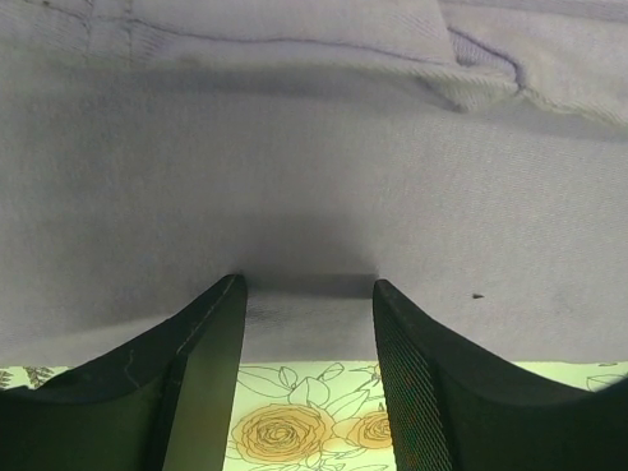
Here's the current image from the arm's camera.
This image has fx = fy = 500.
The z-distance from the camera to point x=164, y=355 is 8.6 centimeters.
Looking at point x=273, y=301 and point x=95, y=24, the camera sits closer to point x=95, y=24.
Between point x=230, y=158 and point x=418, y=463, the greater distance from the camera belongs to point x=230, y=158.
